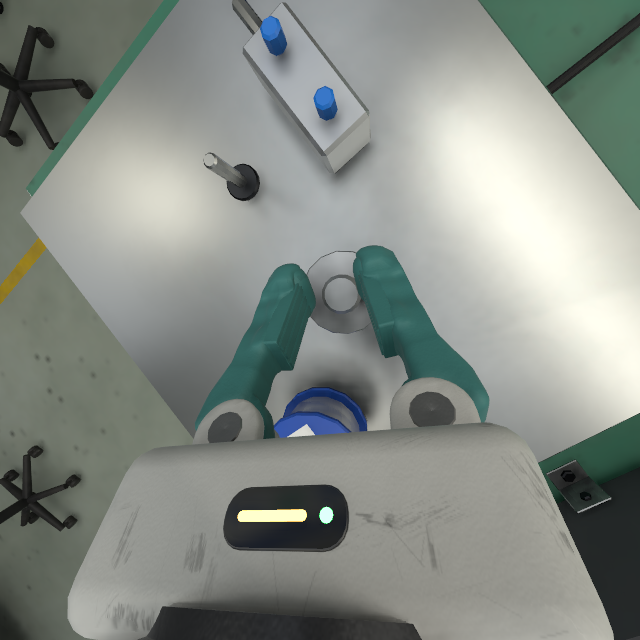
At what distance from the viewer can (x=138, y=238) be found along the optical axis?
0.683ft

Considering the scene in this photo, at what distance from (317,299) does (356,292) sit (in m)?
0.02

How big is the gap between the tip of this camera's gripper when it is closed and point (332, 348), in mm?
79

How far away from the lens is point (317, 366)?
0.20 m

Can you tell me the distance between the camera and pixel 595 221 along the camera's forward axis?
153mm

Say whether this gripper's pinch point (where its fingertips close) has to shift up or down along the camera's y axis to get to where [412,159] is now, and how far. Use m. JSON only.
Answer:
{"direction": "up", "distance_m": 0.074}

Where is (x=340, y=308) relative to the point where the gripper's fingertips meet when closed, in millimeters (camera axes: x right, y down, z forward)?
(4, 12, 10)

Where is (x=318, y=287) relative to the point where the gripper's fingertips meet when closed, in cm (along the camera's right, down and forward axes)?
(-0.6, 0.2, 1.8)

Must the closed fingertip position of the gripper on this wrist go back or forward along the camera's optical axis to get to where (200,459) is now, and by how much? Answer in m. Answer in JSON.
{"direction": "back", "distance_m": 0.069}

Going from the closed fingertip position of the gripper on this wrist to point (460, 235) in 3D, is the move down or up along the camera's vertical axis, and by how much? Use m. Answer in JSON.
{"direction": "up", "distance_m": 0.031}

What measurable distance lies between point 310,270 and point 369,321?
0.04m

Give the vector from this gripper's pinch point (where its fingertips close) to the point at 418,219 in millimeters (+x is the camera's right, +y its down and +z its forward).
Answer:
(52, -41, 48)

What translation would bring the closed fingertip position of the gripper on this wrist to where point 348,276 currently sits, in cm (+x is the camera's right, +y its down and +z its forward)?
(0.7, -0.2, 0.8)

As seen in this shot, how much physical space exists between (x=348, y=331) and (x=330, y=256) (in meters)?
0.04

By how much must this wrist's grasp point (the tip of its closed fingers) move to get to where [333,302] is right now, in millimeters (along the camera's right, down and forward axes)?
(0, 9, 10)

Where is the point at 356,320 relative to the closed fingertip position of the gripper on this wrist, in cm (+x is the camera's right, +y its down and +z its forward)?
(1.2, 1.8, 1.8)

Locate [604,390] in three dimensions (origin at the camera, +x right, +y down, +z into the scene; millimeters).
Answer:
(160, 40, 164)

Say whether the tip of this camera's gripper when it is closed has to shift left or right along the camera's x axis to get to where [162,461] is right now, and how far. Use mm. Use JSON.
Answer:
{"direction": "left", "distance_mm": 35}

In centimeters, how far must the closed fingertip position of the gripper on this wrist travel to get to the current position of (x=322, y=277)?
1.8

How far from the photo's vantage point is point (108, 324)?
225mm
